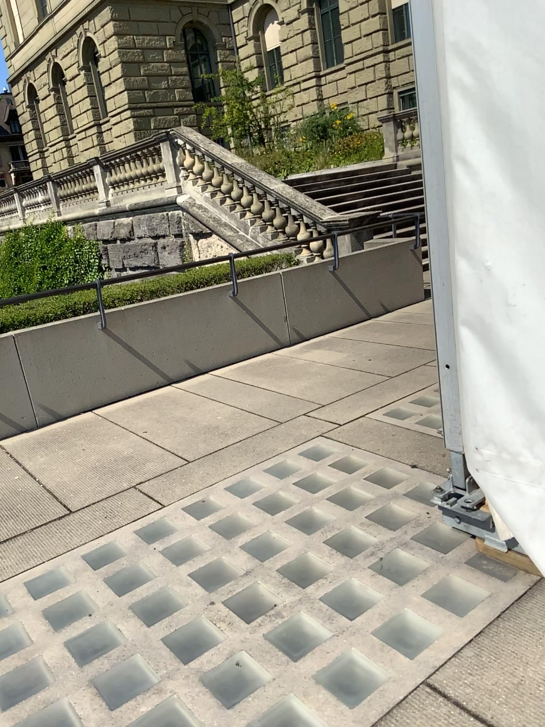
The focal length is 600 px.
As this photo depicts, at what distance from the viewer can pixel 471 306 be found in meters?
2.17

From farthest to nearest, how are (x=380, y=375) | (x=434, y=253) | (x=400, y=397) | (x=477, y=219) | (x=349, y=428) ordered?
(x=380, y=375) → (x=400, y=397) → (x=349, y=428) → (x=434, y=253) → (x=477, y=219)

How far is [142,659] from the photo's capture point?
211 centimetres

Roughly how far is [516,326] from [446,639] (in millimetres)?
1069

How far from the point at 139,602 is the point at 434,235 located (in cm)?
183

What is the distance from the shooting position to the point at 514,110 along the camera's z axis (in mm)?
1845

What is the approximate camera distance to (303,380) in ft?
16.3

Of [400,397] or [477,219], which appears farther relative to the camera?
[400,397]

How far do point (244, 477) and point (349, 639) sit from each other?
1.39m

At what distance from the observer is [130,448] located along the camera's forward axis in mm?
4047

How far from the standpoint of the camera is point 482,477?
232 cm

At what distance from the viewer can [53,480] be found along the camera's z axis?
3697 millimetres

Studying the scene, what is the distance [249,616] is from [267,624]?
0.29 feet

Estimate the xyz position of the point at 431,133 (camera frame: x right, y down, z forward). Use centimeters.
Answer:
(55, -76, 207)

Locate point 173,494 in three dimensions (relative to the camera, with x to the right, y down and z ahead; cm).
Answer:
(-53, 75, 328)

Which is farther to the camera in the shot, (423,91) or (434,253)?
(434,253)

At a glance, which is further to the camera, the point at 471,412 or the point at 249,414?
the point at 249,414

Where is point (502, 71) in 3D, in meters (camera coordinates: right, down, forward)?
(0.71, -0.87, 1.84)

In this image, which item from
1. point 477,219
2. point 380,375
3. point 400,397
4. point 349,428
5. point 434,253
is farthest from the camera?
point 380,375

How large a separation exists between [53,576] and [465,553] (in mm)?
1770

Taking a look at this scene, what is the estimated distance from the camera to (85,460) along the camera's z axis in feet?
12.9

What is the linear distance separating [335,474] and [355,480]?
0.43 feet

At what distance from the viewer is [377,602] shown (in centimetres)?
222
